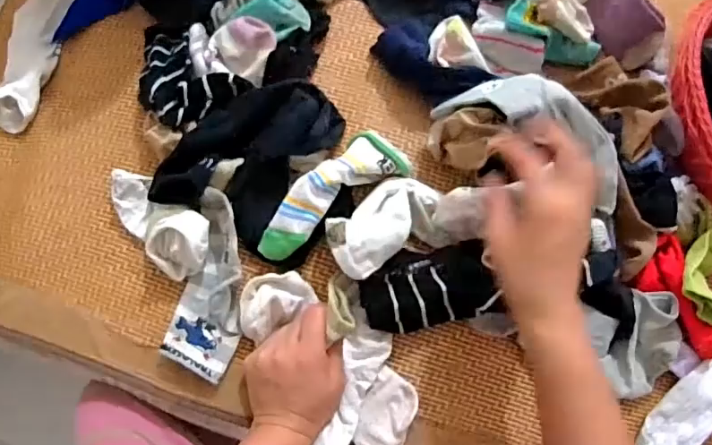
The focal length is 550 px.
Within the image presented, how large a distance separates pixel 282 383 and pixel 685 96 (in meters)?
0.46

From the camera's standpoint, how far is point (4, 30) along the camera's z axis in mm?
549

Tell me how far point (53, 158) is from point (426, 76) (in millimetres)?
385

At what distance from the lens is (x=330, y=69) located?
54.1 centimetres

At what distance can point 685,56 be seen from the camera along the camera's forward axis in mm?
464

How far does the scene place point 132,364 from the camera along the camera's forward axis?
46.4 centimetres

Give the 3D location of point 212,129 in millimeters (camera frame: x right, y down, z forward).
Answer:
(-130, -86, 486)

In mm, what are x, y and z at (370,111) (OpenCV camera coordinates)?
(14, -109, 536)

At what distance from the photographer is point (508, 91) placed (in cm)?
45.7

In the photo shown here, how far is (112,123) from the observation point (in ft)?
1.71

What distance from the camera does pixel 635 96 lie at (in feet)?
1.60

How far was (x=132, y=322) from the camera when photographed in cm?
47.5

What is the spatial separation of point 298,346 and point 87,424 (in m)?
0.25

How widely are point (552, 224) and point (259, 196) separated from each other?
9.92 inches

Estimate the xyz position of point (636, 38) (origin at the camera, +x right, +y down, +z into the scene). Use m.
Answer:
(0.302, -0.201, 0.517)

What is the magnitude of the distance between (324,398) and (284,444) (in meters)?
0.06

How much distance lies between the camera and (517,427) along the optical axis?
478 millimetres
